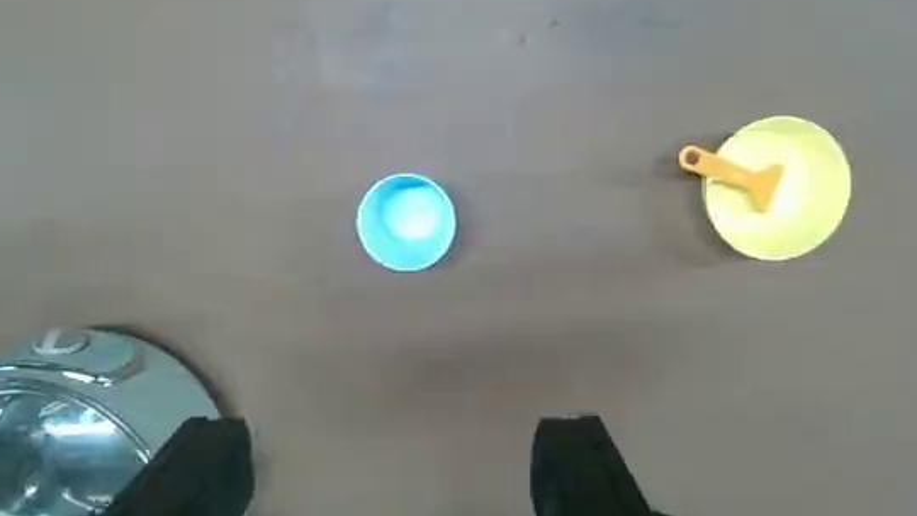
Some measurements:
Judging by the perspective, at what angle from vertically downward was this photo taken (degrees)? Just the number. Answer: 11
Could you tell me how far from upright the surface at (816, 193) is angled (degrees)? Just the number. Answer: 20
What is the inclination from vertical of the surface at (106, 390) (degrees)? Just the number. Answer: 12
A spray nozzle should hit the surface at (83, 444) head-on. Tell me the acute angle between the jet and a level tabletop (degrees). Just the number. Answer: 85
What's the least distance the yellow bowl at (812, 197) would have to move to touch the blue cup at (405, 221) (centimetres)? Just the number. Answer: 20.7
